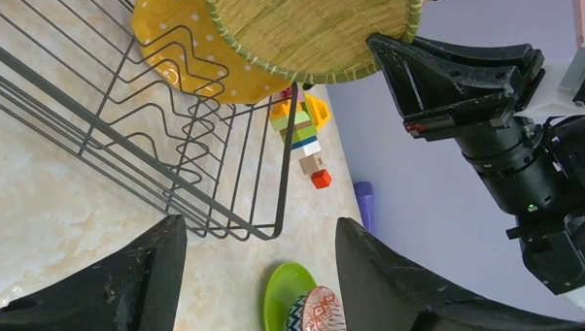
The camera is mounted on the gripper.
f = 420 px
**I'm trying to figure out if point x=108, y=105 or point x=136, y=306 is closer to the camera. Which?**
Depth-wise, of point x=108, y=105 and point x=136, y=306, the nearer is point x=136, y=306.

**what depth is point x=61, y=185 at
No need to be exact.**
The picture puts point x=61, y=185 at a depth of 37 centimetres.

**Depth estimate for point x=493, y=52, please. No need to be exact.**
The distance between the camera and point x=493, y=52 comes out to 35 centimetres.

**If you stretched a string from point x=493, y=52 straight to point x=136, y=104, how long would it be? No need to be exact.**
The actual distance between point x=493, y=52 and point x=136, y=104 is close to 36 centimetres.

